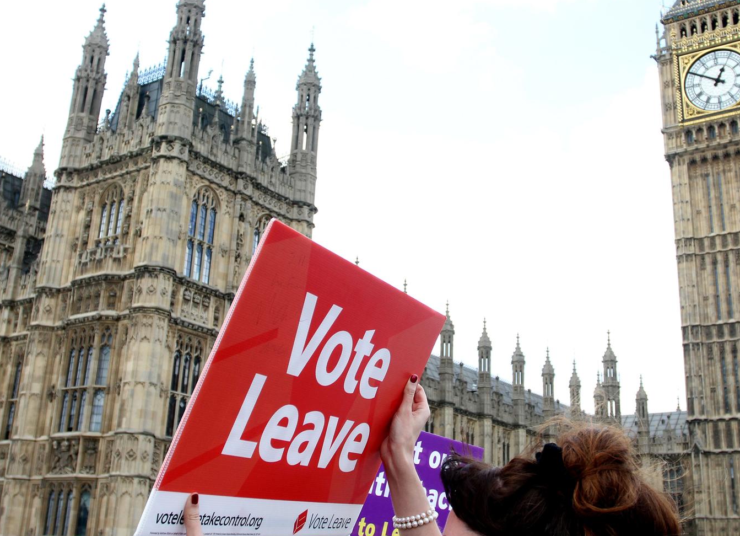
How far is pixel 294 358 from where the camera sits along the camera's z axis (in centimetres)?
399

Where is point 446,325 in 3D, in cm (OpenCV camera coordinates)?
(383, 286, 4271)

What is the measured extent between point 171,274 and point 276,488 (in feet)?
76.0

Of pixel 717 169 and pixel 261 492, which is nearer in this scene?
pixel 261 492

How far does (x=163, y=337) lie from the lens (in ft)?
85.3

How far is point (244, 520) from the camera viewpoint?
397cm

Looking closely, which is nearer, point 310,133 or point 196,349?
point 196,349

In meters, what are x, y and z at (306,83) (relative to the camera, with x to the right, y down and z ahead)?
(-2.59, -7.49, 33.55)

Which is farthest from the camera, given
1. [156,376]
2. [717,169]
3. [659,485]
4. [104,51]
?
[717,169]

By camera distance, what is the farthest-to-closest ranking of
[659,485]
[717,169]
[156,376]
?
[717,169], [156,376], [659,485]

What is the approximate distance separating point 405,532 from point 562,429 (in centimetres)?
118

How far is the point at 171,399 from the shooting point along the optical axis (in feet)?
87.0

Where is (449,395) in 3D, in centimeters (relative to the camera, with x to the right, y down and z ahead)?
(375, 600, 4024)

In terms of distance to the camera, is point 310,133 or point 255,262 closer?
point 255,262

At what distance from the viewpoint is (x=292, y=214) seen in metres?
32.1

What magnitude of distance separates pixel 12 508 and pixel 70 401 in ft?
12.2

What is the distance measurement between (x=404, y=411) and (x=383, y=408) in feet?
0.46

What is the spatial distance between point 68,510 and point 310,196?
13974mm

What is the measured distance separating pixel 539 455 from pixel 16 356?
31.0 metres

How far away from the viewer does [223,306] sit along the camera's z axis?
28.6 m

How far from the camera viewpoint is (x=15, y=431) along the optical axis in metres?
27.9

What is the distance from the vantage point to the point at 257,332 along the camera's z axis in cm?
373

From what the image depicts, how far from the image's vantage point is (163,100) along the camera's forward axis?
91.7 feet
